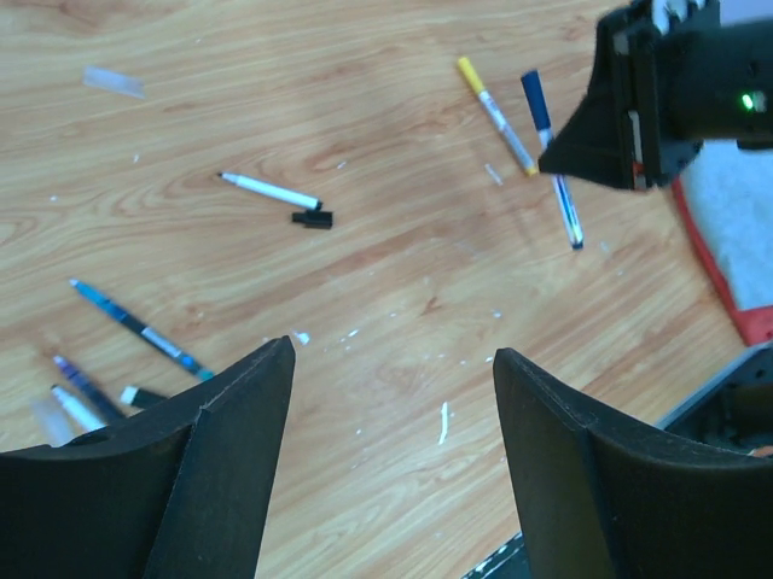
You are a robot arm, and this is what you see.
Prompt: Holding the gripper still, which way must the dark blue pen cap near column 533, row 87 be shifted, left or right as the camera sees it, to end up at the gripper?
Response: left

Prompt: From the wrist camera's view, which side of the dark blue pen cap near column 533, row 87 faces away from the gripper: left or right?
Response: right

